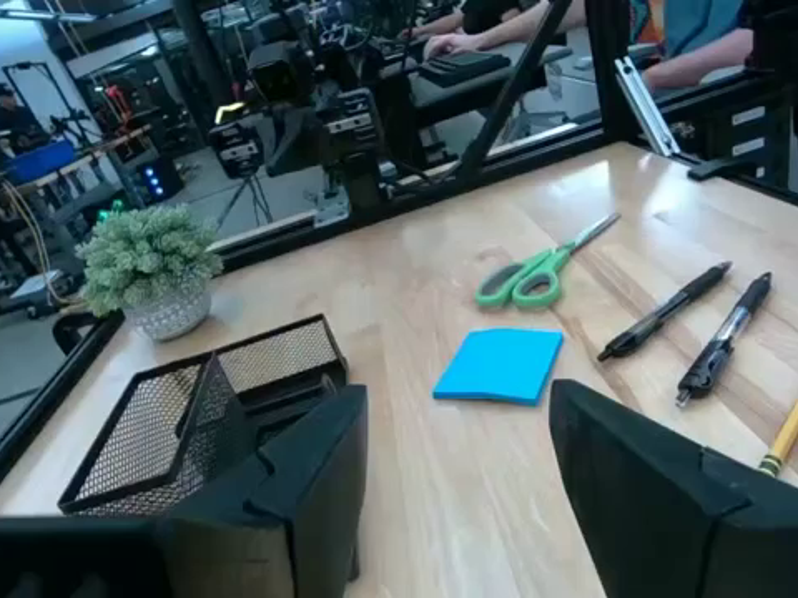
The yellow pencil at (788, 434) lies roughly 24 centimeters from the fingertips.
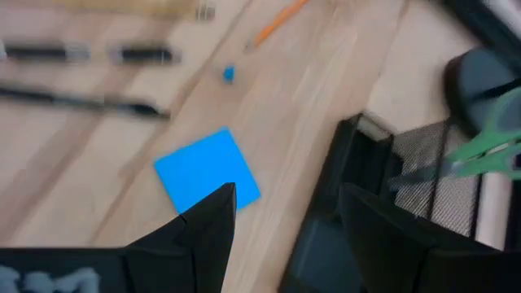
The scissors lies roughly 24 centimeters from the fingertips.
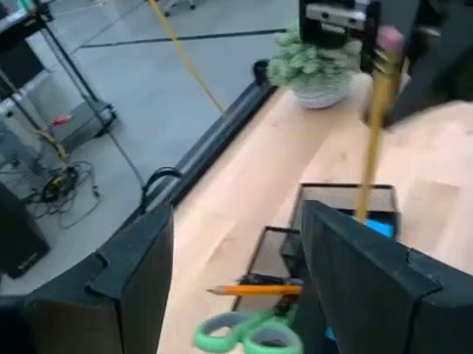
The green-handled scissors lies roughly 19 centimeters from the fingertips.
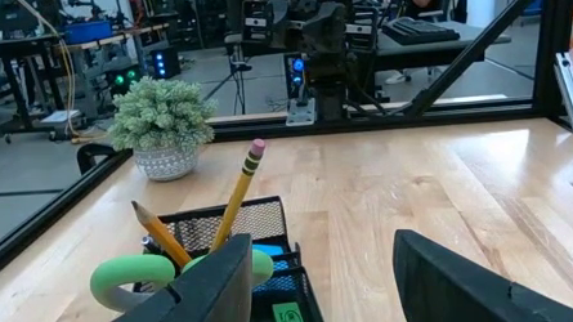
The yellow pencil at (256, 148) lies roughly 12 centimeters from the fingertips.
